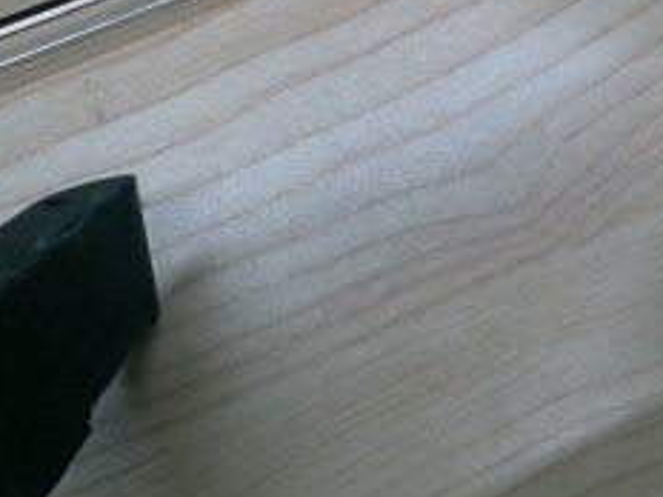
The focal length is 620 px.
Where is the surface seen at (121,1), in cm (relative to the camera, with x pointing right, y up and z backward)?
(-4.5, 5.3, -13.7)

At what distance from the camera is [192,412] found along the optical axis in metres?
0.12

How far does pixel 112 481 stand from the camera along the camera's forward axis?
0.386 ft

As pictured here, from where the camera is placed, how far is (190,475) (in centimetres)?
11.6

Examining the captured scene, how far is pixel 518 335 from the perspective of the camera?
0.12 metres

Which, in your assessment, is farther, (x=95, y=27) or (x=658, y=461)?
(x=95, y=27)

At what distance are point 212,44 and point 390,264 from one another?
0.06 m

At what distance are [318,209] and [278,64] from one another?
35 millimetres

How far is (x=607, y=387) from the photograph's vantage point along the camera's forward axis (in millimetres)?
111

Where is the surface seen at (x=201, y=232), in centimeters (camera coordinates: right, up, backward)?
(-2.5, 0.3, -12.8)

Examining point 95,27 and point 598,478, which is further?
point 95,27

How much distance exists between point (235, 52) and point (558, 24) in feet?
0.24

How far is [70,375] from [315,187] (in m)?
0.06

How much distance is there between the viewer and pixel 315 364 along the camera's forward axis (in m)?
0.12

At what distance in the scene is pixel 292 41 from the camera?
0.450ft

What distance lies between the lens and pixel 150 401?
0.12 metres

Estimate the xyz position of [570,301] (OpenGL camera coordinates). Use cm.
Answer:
(4.6, -1.0, -11.6)

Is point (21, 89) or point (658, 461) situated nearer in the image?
point (658, 461)

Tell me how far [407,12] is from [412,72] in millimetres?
16

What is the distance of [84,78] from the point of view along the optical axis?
0.14 metres

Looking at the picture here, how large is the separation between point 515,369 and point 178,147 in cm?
8.1
